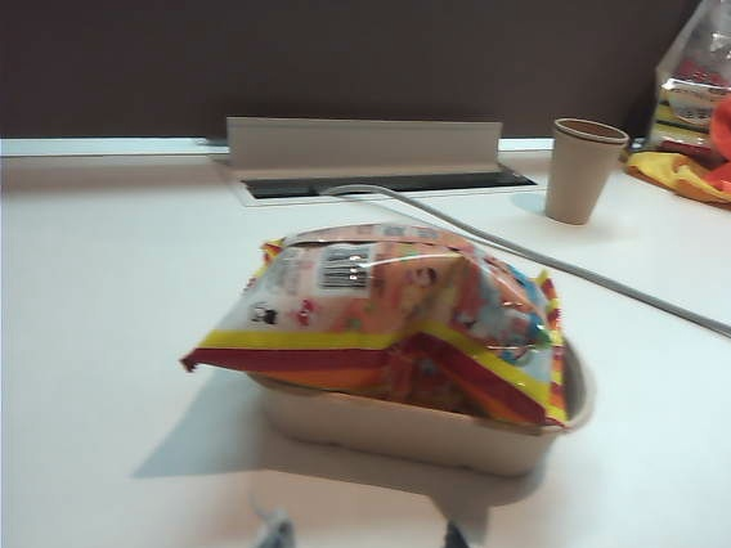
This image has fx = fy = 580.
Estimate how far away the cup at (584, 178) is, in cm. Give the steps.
Real span ≈ 11.6 cm
Edge pixels: (578, 224), (593, 121)
Span in pixels = √((593 − 578)² + (224 − 121)²) = 104 px
Distance = focal length × real span / span in pixels = 580 × 11.6 / 104 = 64.7 cm
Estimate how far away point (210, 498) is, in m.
0.272
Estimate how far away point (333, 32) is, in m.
0.657
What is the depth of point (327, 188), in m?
0.638
